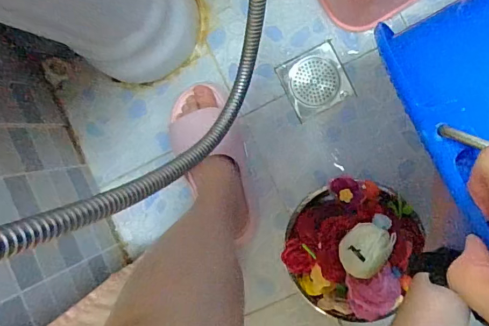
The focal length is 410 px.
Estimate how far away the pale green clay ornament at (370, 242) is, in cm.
49.6
